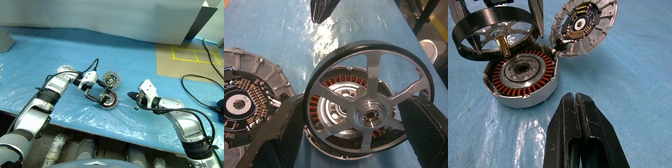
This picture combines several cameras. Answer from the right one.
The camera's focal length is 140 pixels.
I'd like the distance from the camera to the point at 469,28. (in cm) 11.7
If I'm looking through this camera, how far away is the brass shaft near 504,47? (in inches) 6.5
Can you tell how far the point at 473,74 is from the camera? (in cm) 22.2
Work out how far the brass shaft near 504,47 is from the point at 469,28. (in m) 0.050
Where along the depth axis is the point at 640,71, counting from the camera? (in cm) 19.7
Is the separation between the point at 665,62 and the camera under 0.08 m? no
